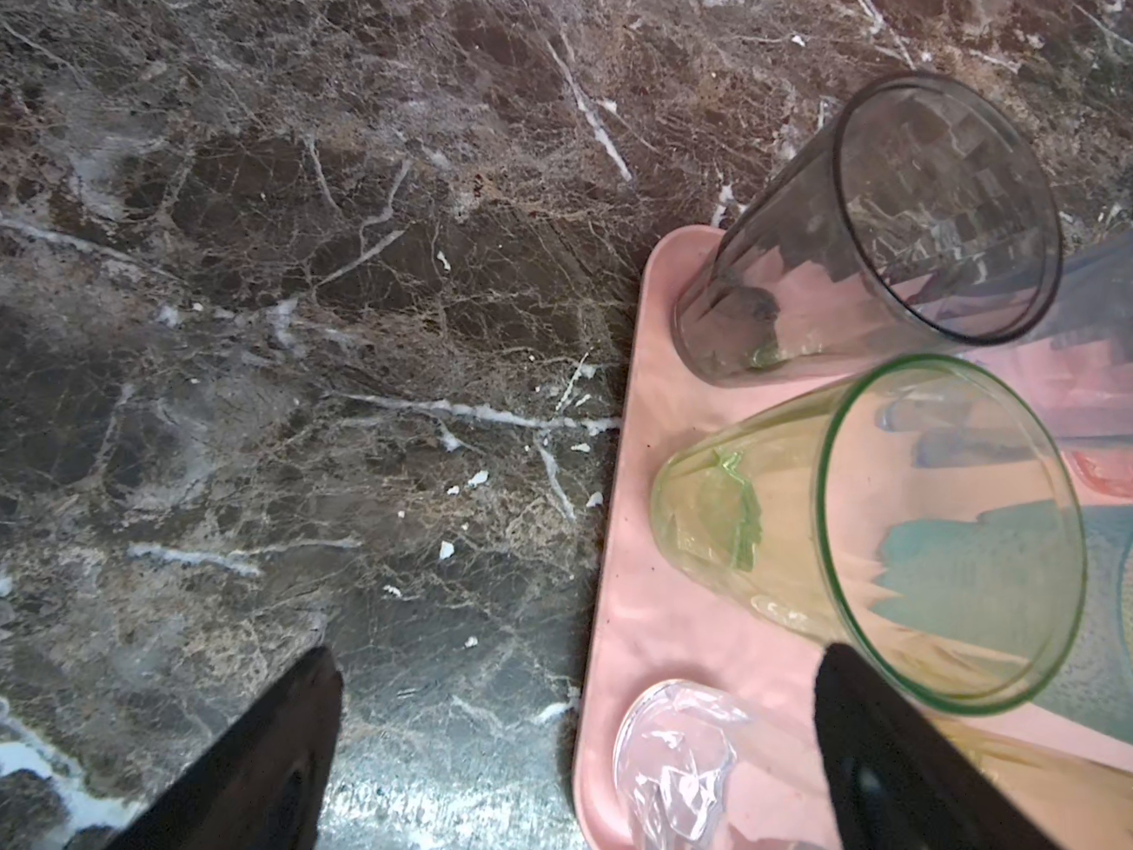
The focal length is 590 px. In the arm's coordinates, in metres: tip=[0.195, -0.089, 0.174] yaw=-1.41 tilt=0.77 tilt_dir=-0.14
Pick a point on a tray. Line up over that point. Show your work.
Tray: pixel (667, 633)
Spot straight below the gripper: (456, 575)
Gap right in the image ≈ 0.094 m
Gap up in the image ≈ -0.024 m
Image right, in the arm's axes = (cos(yaw), sin(yaw)) = (cos(-1.41), sin(-1.41)) = (0.160, -0.987)
Image up, in the arm's axes = (-sin(yaw), cos(yaw)) = (0.987, 0.160)
Move = gap right × image right + gap up × image up = 0.094 × (0.160, -0.987) + (-0.024) × (0.987, 0.160) = (-0.009, -0.097) m
Target = tip + move = (0.195, -0.089) + (-0.009, -0.097) = (0.186, -0.186) m
Distance to move = √((-0.009)² + (-0.097)²) = 0.097 m
Lined up to begin with (within 0.02 m)? 0.097 ≥ 0.02, so no
